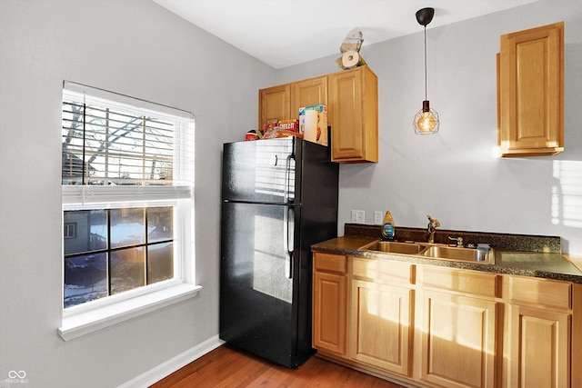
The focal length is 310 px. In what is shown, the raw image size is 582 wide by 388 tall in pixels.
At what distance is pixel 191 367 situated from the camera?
228 centimetres

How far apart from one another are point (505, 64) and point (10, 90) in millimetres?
2761

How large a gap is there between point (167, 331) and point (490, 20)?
3.26 metres

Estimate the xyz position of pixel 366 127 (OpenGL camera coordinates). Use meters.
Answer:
(0.60, 0.53, -2.46)

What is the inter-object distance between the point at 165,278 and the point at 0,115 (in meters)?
1.41

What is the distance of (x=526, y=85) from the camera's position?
1879 millimetres

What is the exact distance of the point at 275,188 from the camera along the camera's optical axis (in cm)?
226

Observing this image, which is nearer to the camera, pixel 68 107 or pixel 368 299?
pixel 68 107

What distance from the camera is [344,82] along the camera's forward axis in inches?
99.3

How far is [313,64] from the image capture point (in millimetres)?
3070

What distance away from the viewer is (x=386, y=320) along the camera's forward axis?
2.07 m

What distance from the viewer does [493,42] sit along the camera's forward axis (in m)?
2.25

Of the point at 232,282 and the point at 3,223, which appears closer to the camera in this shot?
the point at 3,223

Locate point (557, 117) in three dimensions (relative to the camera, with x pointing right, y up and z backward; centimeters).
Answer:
(156, 45, -181)

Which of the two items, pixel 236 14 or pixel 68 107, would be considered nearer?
pixel 68 107

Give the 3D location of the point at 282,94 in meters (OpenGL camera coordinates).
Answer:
(-0.08, 0.93, -2.89)

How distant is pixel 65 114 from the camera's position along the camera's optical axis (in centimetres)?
173

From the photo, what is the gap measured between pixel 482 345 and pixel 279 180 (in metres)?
1.60

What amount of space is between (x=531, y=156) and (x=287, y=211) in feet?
5.67

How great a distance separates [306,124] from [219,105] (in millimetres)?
756

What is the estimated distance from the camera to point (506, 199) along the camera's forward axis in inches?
87.4
